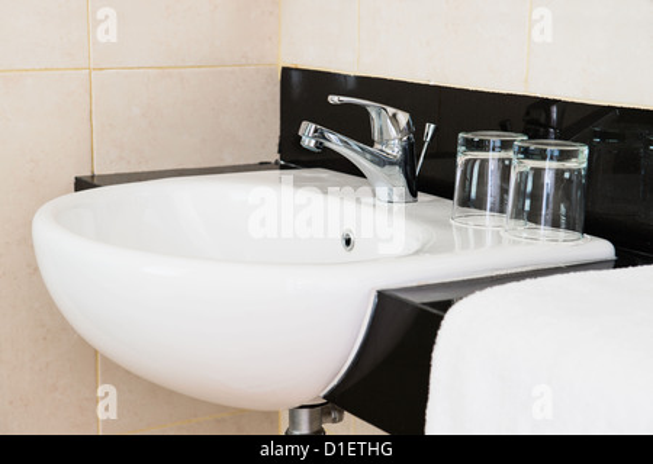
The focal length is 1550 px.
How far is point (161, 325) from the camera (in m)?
1.244
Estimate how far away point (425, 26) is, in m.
1.561
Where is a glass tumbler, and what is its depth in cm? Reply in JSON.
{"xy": [547, 192], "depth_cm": 134.5}
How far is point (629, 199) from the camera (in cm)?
135.2
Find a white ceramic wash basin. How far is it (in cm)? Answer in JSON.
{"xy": [256, 274], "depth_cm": 120.7}
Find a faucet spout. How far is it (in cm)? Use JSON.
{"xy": [372, 161], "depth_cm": 153.2}
